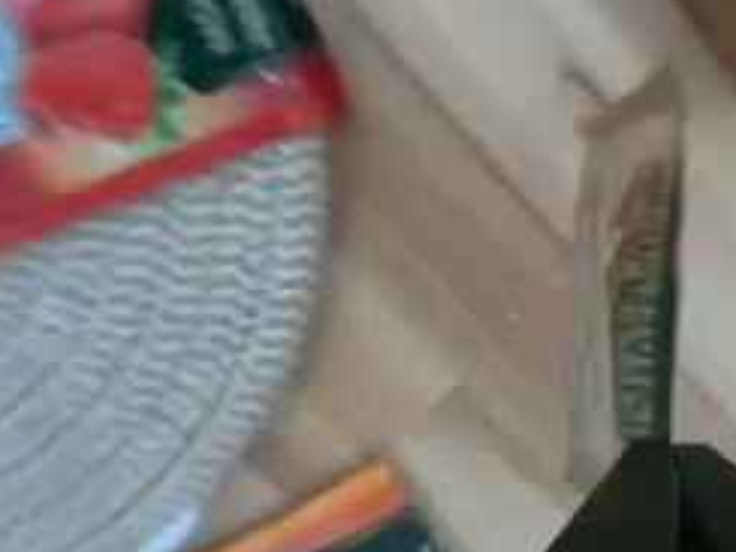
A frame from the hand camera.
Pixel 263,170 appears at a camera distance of nineteen centimetres.
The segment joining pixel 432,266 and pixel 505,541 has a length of six centimetres.
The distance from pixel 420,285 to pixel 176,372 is five centimetres.
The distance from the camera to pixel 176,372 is twenty centimetres.
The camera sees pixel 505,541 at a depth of twenty-one centimetres.
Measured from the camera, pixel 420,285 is twenty centimetres away.
